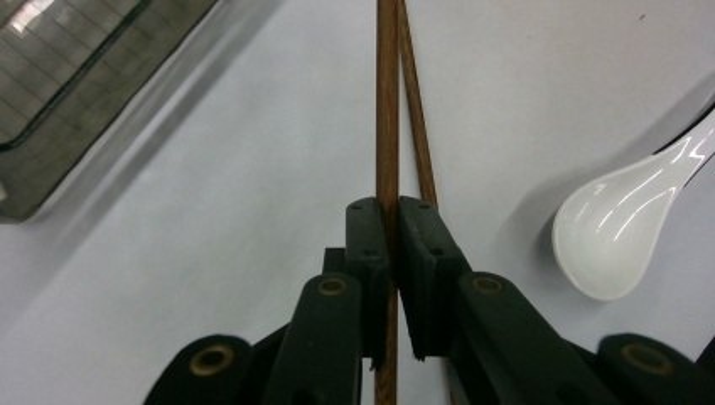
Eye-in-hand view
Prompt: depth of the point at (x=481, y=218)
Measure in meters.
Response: In this image, the depth of the point at (x=481, y=218) is roughly 0.161 meters.

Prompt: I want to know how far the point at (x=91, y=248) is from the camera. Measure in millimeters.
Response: The camera sees the point at (x=91, y=248) at a depth of 159 millimeters.

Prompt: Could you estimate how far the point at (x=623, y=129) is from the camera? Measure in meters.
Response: The point at (x=623, y=129) lies at roughly 0.165 meters from the camera.

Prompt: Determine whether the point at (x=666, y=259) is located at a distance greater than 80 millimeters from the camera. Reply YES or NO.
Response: YES

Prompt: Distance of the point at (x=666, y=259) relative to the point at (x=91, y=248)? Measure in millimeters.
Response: The distance of the point at (x=91, y=248) from the point at (x=666, y=259) is about 253 millimeters.

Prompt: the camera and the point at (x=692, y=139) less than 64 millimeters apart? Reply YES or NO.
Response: NO

